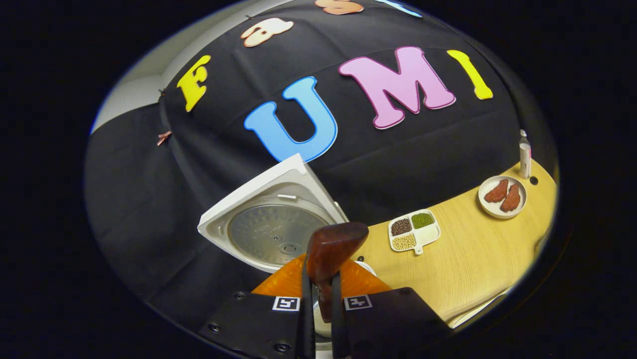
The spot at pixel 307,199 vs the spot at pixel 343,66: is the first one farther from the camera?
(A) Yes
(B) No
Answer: B
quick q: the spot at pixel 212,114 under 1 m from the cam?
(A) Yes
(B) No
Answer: A
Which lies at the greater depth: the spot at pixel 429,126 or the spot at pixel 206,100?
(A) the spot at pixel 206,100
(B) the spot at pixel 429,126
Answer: A
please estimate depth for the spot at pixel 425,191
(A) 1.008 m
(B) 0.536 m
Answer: B
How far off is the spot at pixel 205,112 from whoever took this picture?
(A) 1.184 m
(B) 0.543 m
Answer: B
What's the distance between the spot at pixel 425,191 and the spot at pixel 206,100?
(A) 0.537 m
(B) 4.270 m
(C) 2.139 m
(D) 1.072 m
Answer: D
